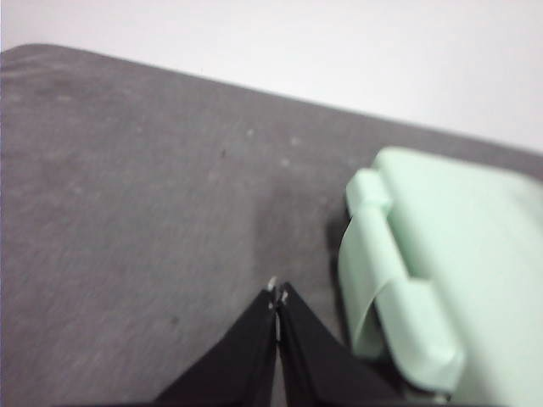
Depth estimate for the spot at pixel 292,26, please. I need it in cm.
~62.7 cm.
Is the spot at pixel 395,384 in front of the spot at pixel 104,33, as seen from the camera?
Yes.
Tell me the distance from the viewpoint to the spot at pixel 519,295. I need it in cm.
~20.7 cm.
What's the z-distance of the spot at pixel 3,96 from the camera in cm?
~45.2 cm.
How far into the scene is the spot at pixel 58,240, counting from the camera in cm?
~28.5 cm.
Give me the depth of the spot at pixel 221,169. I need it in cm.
~42.6 cm.
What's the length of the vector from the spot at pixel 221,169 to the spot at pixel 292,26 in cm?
~33.2 cm.
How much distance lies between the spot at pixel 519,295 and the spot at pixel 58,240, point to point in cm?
~30.1 cm.
